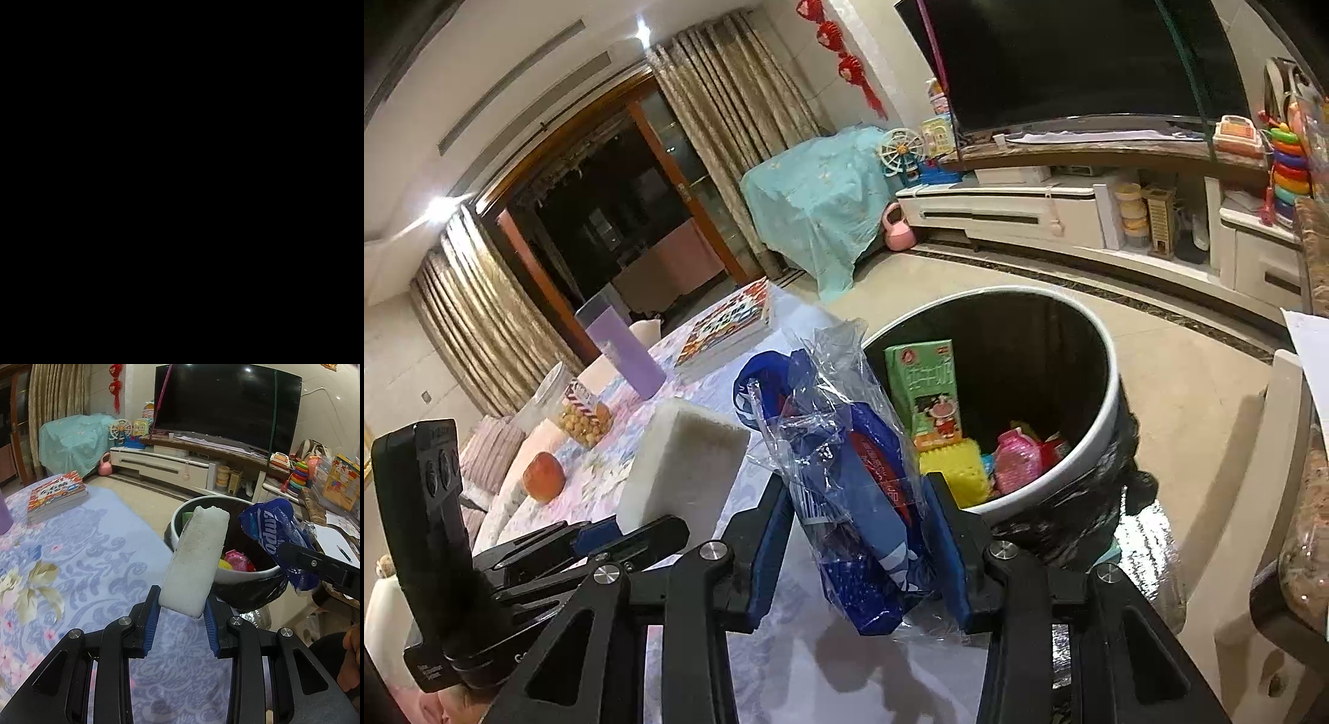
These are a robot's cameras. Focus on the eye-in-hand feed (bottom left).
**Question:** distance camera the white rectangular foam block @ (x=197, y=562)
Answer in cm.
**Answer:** 10.3 cm

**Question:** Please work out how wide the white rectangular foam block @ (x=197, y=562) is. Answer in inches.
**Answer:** 1.1 in

